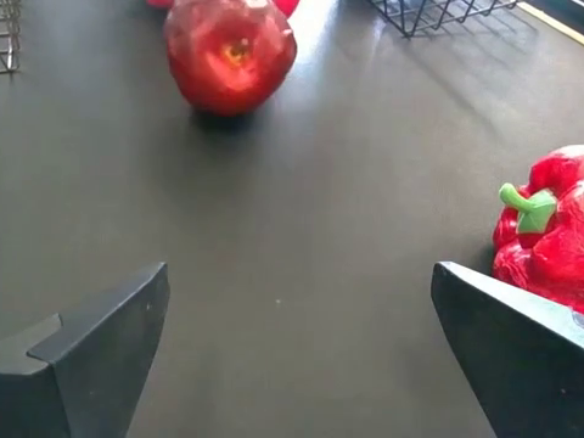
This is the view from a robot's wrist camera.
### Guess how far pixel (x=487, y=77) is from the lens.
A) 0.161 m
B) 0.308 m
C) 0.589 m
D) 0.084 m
B

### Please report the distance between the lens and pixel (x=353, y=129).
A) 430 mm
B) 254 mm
B

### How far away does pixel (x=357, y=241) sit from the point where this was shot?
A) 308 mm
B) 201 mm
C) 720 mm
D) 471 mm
B

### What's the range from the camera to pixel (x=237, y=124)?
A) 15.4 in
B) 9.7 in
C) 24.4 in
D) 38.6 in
B

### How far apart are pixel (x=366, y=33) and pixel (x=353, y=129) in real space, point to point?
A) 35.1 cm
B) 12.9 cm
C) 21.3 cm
B

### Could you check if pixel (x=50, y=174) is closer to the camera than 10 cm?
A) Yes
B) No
B

